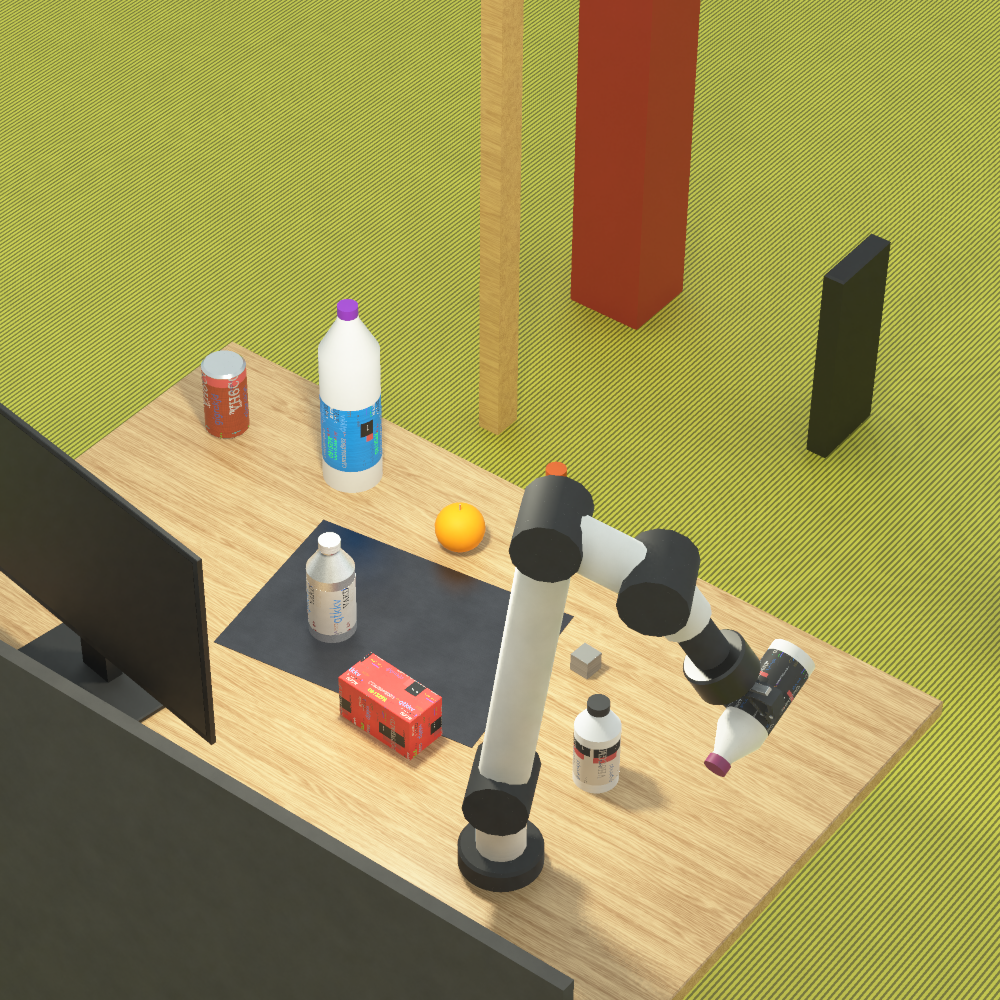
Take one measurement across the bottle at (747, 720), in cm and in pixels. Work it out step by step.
True size ≈ 18.2 cm
Edges: (712, 771), (798, 648)
Apparent size = sqrt((798 - 712)^2 + (771 - 648)^2) = 150 px
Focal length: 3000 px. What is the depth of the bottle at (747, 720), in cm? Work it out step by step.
Distance = focal length * true size / apparent size = 3000 * 18.2 / 150 = 364.0 cm
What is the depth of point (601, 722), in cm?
386.0
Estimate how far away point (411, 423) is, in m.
5.762
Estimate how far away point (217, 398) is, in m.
4.399
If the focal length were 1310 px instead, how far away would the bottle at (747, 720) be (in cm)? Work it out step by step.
Distance = focal length * true size / apparent size = 1310 * 18.2 / 150 = 158.9 cm
